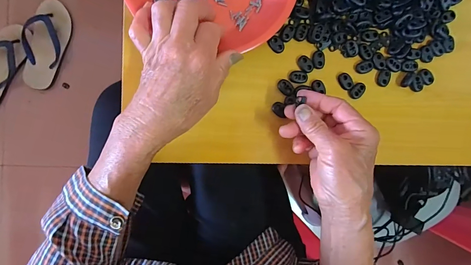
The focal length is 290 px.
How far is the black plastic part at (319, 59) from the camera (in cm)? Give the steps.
Endpoints: (318, 50), (318, 69)
Actual size: about 2.3 cm
Size in pixels = 69 - 50 = 19 px
Depth = focal length * actual size / size in pixels = 290 * 2.3 / 19 = 35.1 cm
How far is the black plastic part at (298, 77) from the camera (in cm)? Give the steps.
Endpoints: (288, 77), (308, 77)
Actual size: about 2.3 cm
Size in pixels = 308 - 288 = 20 px
Depth = focal length * actual size / size in pixels = 290 * 2.3 / 20 = 33.4 cm
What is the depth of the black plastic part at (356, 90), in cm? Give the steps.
Endpoints: (364, 84), (350, 97)
Actual size: about 2.4 cm
Size in pixels = sqrt((364 - 350)^2 + (97 - 84)^2) = 19 px
Depth = focal length * actual size / size in pixels = 290 * 2.4 / 19 = 36.6 cm
